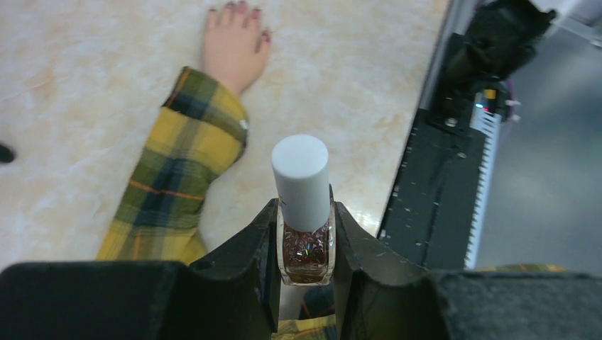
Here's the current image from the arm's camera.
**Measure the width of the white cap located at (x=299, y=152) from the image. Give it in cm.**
Looks like 1.5 cm.

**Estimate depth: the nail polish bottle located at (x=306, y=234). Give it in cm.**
Around 10.5 cm.

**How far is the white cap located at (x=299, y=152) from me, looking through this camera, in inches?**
It's 3.2 in away.

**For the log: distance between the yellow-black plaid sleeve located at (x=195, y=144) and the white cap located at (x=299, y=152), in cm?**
26.6 cm or so.

